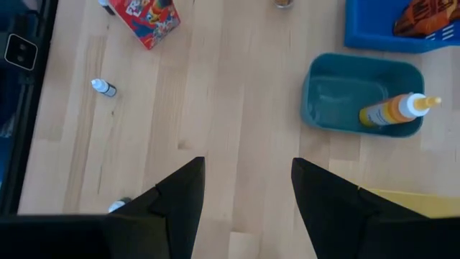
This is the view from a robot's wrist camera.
In the left-right direction, how far is the yellow-orange bottle at (395, 111) from the fingers?
a: right: 19.6 centimeters
b: left: 19.6 centimeters
a
How far should I advance the hand so its fingertips are level with the yellow-orange bottle at (395, 111)?
a: 18.1 centimeters
b: 25.3 centimeters
a
